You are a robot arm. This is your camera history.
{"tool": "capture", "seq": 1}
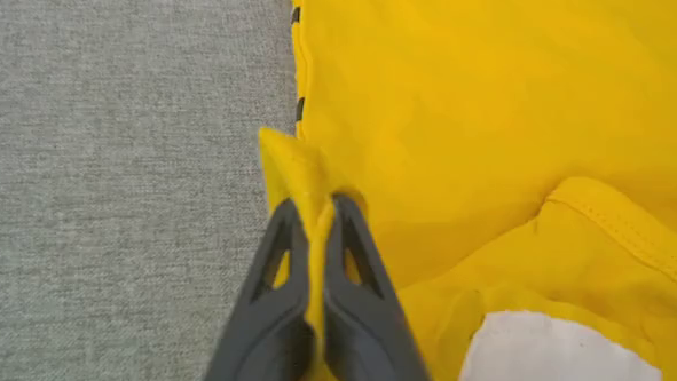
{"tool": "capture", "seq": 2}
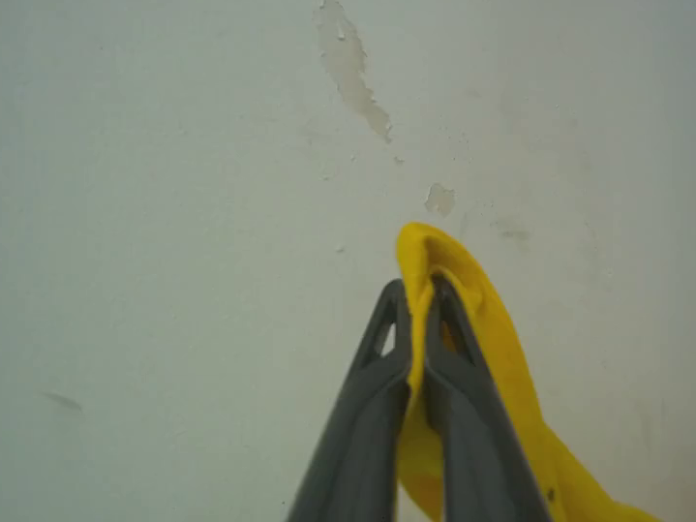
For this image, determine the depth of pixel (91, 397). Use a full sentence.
The distance from the camera to pixel (91, 397) comes out to 27.6 cm.
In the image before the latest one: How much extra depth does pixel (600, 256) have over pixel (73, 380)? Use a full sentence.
From the camera, pixel (600, 256) is more distant than pixel (73, 380) by 2.5 cm.
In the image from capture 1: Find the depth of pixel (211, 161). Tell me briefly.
The picture puts pixel (211, 161) at a depth of 17.7 cm.
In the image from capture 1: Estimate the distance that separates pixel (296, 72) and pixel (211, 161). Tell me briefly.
The distance separating pixel (296, 72) and pixel (211, 161) is roughly 4.4 cm.
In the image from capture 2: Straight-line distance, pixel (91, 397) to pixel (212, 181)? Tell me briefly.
Pixel (91, 397) and pixel (212, 181) sit about 12.9 cm from each other.
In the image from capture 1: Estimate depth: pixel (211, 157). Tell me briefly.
The range from the camera to pixel (211, 157) is 17.7 cm.
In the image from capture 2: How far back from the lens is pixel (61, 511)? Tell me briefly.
Pixel (61, 511) is at a depth of 27.4 cm.
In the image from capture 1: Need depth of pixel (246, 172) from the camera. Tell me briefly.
The distance from the camera to pixel (246, 172) is 17.8 cm.
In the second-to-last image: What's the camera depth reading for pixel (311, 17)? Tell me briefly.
Looking through the camera, pixel (311, 17) is about 20.6 cm away.
